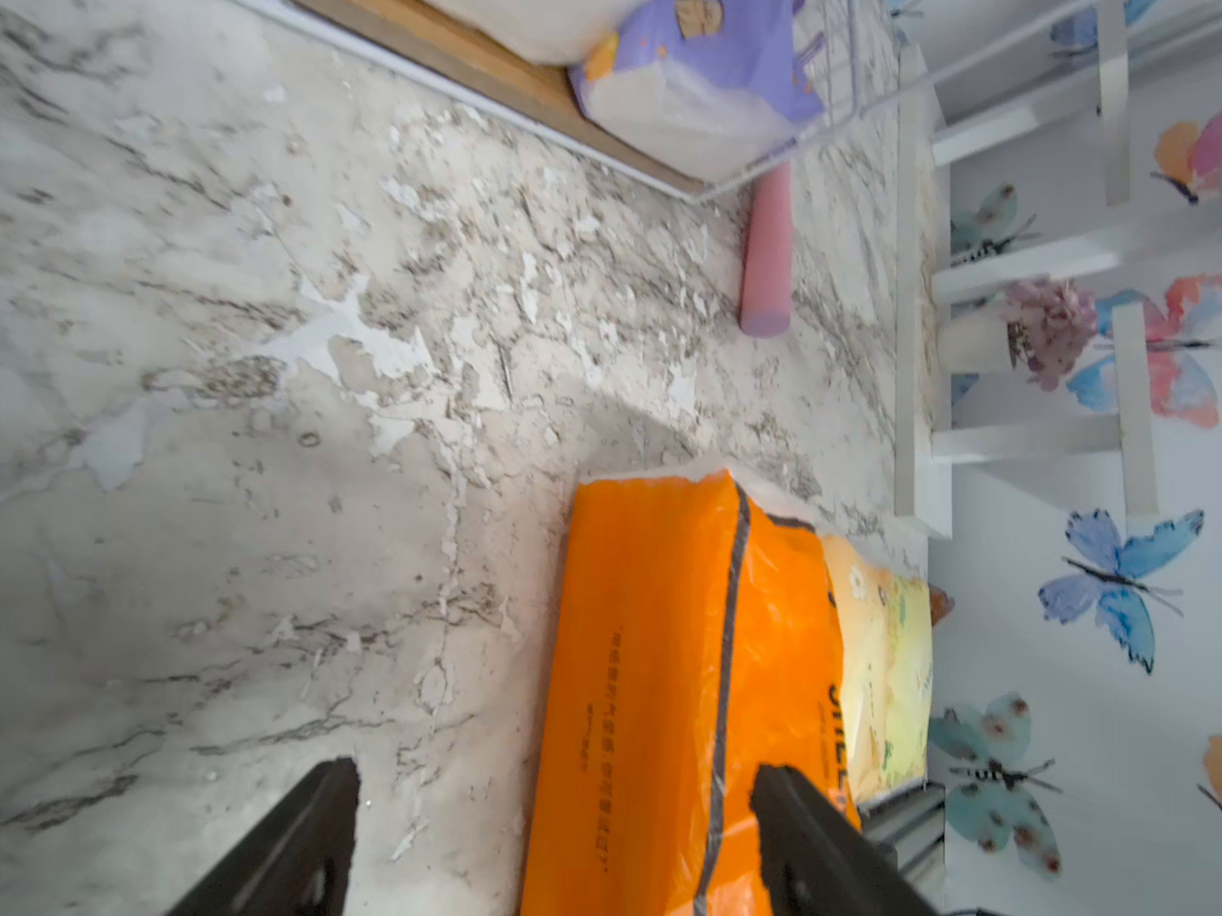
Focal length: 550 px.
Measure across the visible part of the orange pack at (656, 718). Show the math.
Real size ≈ 9.4 cm
Edge pixels: (547, 705), (845, 742)
Size in the image = √((845 − 547)² + (742 − 705)²) = 300 px
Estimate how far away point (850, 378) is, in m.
0.431
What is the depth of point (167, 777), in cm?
11.6
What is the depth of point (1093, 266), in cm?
48.2
